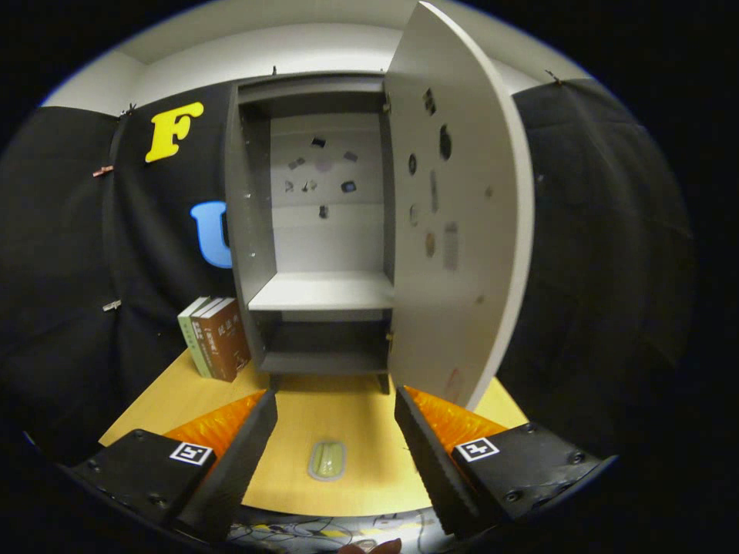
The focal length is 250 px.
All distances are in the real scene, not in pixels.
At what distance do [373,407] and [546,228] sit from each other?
101.7 cm

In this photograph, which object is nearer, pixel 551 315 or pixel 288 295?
pixel 288 295

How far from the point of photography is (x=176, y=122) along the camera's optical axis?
57.6 cm

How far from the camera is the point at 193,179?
2.235 feet

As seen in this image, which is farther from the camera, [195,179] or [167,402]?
[195,179]

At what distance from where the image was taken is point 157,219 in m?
0.683

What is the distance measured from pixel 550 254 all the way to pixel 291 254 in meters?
1.017

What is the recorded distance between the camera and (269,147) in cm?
60.4

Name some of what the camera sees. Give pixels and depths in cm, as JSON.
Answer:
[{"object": "table", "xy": [300, 416], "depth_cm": 53.9}, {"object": "books", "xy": [216, 338], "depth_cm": 58.2}, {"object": "cabinet", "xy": [314, 231], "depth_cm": 75.7}]

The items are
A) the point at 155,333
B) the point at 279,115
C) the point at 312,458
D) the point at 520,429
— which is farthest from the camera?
the point at 155,333

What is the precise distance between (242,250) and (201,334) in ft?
1.056

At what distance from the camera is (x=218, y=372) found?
61.3cm

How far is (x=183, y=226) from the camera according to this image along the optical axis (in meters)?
0.722

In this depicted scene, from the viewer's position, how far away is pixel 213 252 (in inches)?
30.42

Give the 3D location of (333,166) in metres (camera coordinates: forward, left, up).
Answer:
(0.686, 0.098, 0.380)

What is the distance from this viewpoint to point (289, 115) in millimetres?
560

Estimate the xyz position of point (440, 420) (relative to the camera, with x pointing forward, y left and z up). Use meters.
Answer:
(0.105, -0.039, -0.081)

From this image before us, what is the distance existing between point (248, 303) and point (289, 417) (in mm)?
356
